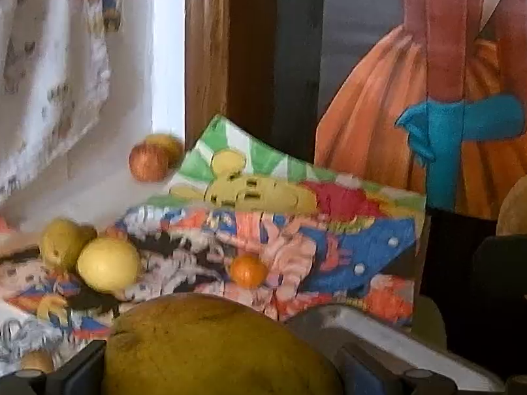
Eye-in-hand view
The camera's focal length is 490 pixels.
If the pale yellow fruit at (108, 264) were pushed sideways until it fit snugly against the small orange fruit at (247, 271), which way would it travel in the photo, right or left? Right
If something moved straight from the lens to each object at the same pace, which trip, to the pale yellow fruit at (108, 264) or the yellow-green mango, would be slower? The pale yellow fruit
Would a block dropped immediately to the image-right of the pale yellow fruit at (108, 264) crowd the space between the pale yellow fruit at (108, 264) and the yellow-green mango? Yes
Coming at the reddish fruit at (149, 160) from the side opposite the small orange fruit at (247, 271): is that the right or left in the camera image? Left
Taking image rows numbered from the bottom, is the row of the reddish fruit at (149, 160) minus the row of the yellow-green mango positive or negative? Positive
